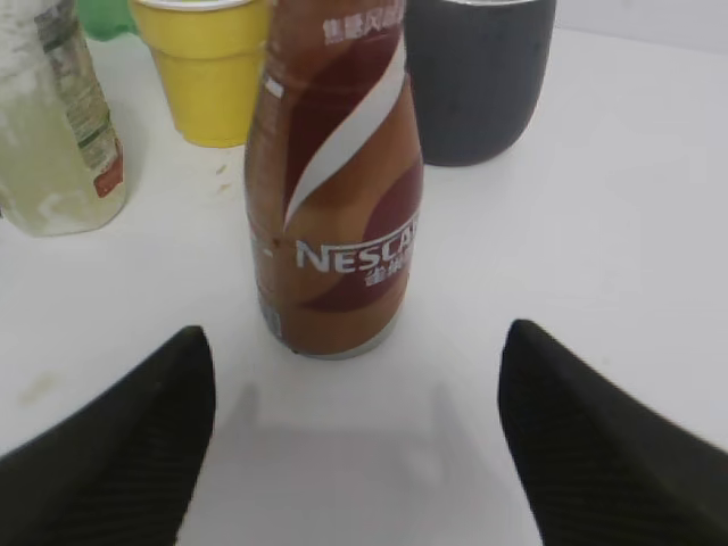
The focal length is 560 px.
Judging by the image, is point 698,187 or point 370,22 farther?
point 698,187

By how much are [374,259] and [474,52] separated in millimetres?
115

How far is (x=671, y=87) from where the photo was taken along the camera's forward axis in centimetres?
33.9

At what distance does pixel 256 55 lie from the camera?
25.3cm

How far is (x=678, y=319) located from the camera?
22.5cm

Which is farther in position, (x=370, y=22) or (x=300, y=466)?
(x=300, y=466)

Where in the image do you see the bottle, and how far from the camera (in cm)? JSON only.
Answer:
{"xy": [336, 205], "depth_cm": 14.8}

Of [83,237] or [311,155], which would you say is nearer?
[311,155]

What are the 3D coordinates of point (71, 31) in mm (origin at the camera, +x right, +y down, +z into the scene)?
(-102, -76, 194)

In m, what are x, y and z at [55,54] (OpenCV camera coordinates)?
(-0.105, -0.067, 0.189)

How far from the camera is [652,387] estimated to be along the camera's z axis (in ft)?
0.67

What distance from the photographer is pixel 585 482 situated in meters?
0.08

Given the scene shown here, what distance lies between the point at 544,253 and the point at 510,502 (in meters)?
0.11

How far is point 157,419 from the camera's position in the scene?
90 millimetres

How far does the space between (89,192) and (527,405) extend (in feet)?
0.64

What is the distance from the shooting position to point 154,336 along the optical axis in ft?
0.68

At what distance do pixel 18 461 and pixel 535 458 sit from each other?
0.272ft

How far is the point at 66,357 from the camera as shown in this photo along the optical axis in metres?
0.20
